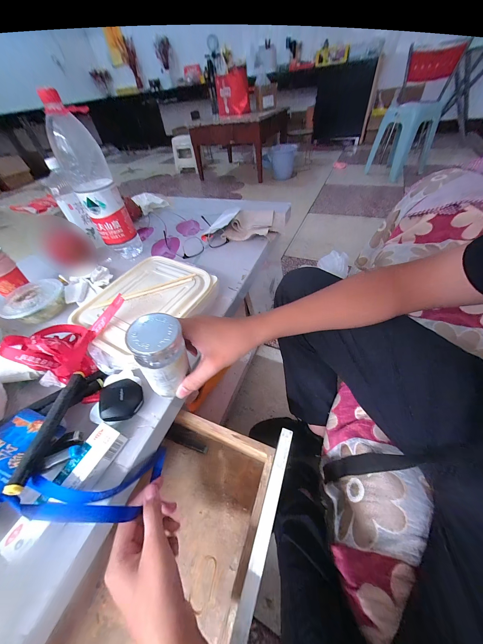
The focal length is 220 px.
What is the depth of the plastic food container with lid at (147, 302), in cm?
42.5
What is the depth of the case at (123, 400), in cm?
30.6
